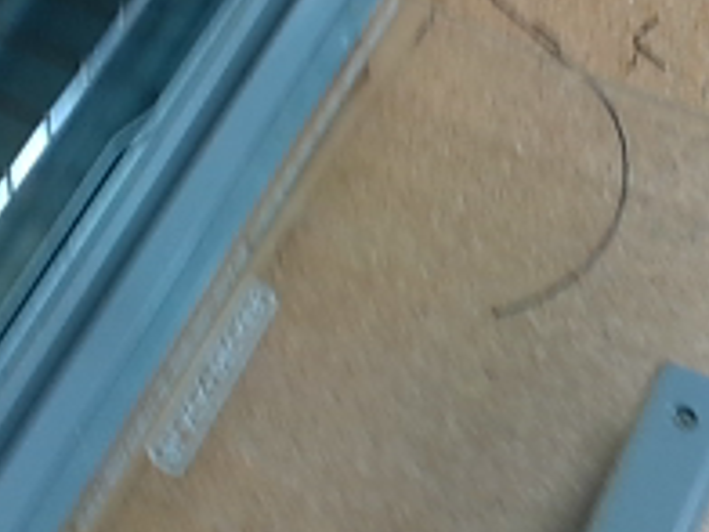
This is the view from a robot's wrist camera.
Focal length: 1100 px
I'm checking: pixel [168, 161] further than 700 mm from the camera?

no

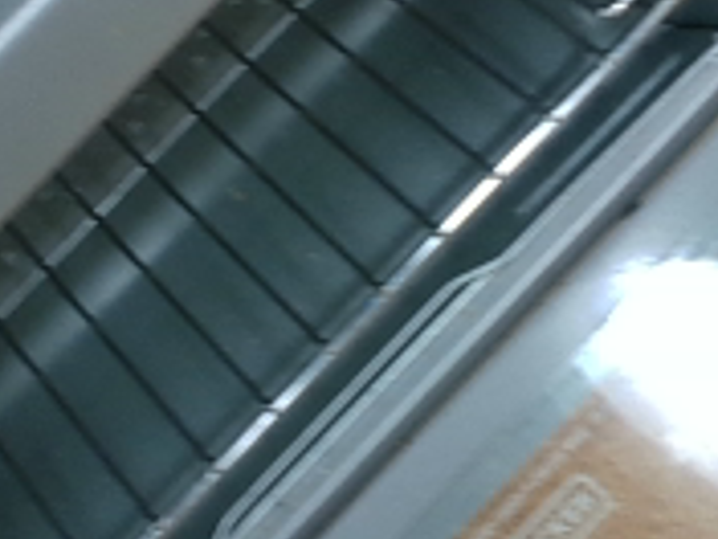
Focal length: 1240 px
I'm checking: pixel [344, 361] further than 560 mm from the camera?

no

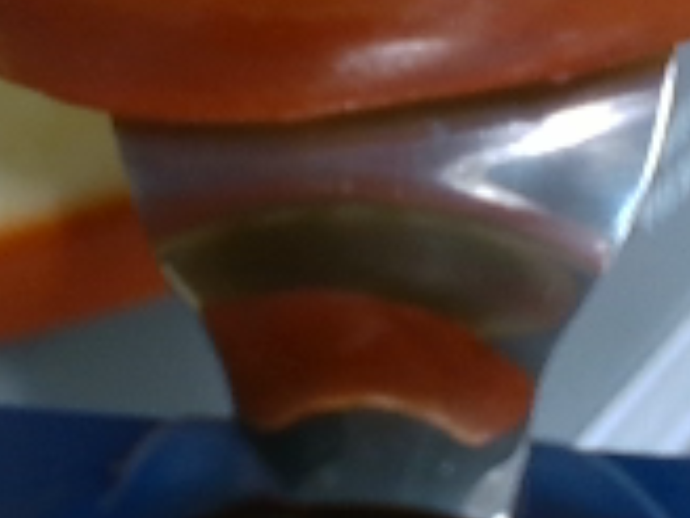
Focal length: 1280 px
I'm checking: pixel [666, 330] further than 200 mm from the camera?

no

